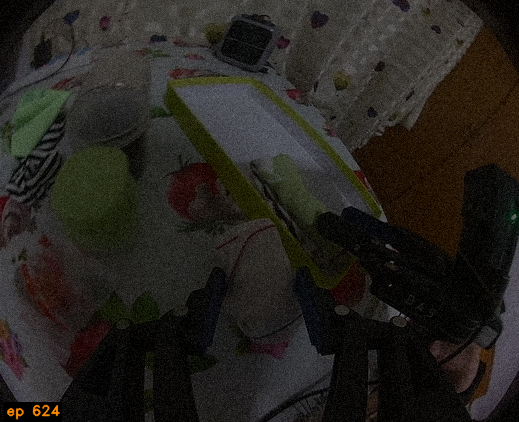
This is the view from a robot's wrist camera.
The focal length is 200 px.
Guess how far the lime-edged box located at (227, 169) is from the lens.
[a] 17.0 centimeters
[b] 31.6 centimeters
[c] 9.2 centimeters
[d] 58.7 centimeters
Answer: a
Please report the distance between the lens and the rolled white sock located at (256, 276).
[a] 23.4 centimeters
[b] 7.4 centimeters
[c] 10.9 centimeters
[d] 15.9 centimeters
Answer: c
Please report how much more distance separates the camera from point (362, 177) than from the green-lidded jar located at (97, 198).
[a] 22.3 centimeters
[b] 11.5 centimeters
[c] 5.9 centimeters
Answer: a
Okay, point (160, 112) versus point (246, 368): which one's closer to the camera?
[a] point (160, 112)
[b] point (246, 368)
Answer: b
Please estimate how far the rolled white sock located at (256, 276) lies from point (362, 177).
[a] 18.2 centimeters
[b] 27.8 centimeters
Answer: b
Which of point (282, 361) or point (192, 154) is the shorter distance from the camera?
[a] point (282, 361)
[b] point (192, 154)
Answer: a
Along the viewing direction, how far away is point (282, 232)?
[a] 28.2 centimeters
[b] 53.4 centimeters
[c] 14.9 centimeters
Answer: c
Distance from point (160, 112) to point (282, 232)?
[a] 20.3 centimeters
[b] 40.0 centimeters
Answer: a
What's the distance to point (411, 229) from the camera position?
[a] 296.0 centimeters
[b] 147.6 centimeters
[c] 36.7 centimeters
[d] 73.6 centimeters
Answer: d
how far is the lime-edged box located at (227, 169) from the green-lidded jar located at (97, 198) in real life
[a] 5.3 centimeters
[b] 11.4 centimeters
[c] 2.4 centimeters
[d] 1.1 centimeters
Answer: b
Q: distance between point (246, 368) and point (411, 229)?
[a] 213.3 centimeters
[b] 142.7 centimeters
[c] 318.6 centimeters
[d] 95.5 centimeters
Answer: d
